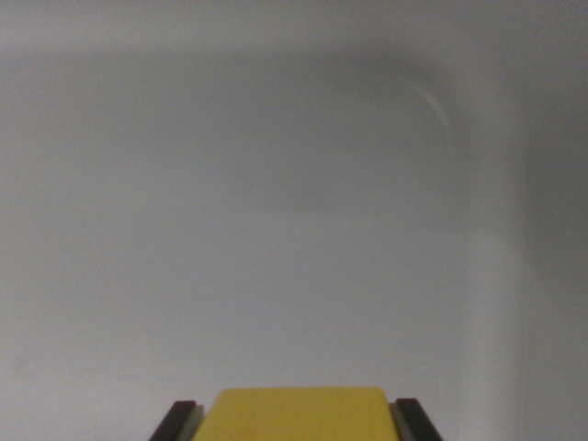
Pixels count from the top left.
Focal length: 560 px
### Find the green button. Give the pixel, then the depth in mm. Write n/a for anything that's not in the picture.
n/a

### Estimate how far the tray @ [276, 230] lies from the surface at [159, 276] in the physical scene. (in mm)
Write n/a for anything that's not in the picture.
Close to 68 millimeters.

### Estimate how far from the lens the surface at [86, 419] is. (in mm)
Close to 311 millimeters.

